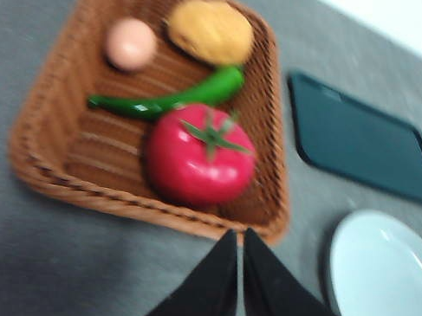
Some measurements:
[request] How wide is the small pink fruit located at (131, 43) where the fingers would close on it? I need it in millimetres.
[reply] 44 mm, roughly.
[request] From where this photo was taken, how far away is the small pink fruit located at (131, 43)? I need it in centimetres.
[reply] Looks like 34.2 cm.
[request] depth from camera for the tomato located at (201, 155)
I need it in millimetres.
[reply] Close to 274 mm.
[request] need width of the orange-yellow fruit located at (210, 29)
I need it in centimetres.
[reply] That'd be about 6.3 cm.
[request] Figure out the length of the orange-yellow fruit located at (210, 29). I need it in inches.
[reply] Probably 3.6 in.
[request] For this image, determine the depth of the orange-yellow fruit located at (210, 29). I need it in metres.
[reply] 0.385 m, roughly.
